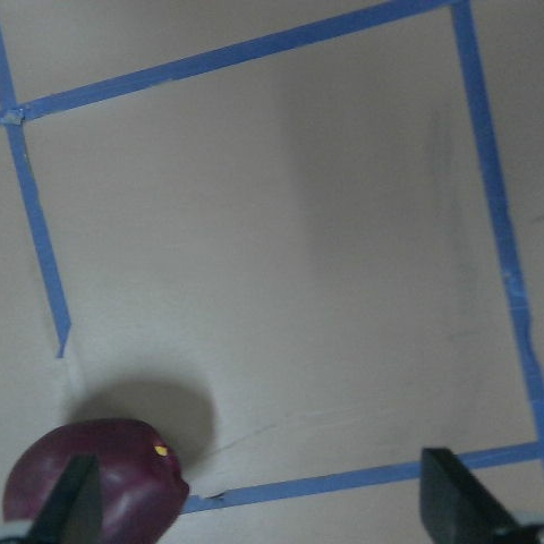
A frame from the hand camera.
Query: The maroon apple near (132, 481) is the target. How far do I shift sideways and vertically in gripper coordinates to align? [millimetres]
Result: Left by 54 millimetres, down by 57 millimetres
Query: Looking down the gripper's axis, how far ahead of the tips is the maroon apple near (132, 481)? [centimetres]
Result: Approx. 9.5 centimetres
